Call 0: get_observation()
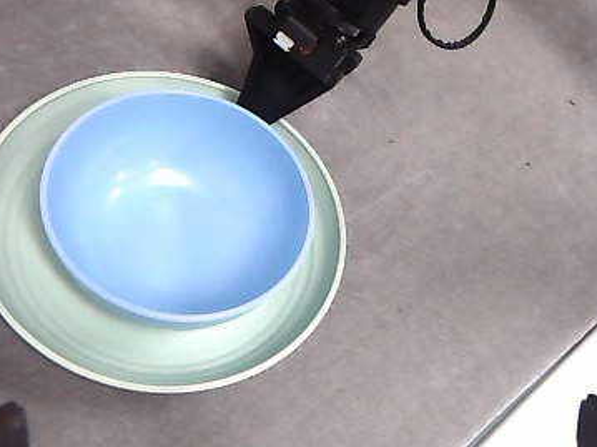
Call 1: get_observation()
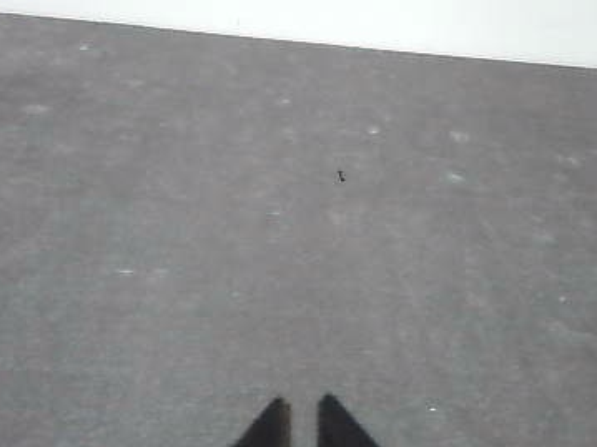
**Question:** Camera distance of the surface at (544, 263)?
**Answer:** 41.5 centimetres

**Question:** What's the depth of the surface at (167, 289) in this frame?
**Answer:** 36.1 centimetres

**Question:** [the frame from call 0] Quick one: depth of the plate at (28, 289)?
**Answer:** 38.5 centimetres

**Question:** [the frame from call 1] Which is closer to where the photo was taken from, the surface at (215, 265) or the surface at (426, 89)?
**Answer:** the surface at (215, 265)

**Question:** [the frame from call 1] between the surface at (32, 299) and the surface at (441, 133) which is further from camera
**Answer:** the surface at (441, 133)

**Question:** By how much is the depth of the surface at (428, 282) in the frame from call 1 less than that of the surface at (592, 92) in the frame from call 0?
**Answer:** 20.3 centimetres

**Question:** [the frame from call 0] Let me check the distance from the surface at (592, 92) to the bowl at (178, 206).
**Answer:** 34.7 centimetres

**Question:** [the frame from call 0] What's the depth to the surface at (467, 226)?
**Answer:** 49.3 centimetres

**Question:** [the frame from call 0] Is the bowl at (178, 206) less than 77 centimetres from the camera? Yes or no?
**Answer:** yes

